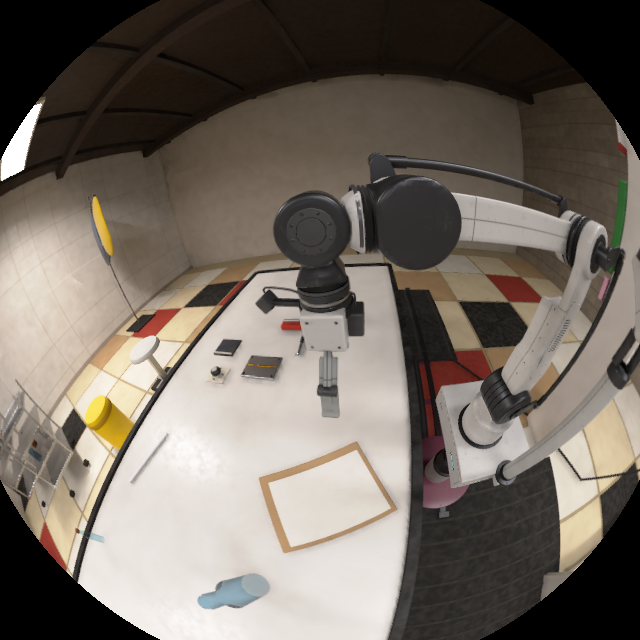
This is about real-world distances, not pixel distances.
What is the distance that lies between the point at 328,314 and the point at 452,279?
3.643 metres

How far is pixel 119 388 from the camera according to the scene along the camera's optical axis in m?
2.047

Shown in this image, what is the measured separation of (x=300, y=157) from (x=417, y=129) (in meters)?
2.638

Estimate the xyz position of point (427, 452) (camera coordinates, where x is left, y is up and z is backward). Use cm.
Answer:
(-64.5, -79.5, -101.2)

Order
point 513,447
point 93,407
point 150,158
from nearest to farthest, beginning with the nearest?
point 513,447 → point 93,407 → point 150,158

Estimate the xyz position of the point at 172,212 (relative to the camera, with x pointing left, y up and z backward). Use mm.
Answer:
(4458, 3249, -4880)

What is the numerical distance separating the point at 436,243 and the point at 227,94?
547.1 centimetres

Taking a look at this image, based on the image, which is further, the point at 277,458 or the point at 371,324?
the point at 371,324

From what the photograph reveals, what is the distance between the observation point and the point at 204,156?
3875 mm

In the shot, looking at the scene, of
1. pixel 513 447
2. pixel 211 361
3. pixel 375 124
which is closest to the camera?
pixel 513 447

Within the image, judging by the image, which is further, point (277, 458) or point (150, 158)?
point (150, 158)

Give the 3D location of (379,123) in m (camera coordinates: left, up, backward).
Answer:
(-1.228, 4.056, -3.016)

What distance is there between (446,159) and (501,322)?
3.652 meters

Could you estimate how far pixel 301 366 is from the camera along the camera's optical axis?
97.7 cm

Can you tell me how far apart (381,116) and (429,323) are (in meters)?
4.280

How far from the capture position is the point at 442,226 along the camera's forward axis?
0.163 meters

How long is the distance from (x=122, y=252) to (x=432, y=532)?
6789mm

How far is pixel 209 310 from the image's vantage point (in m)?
3.391

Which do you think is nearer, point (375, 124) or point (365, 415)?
point (365, 415)

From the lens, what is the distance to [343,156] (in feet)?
11.946

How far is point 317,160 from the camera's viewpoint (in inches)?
148.93

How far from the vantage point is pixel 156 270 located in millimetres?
4642

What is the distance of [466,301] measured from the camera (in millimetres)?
2558
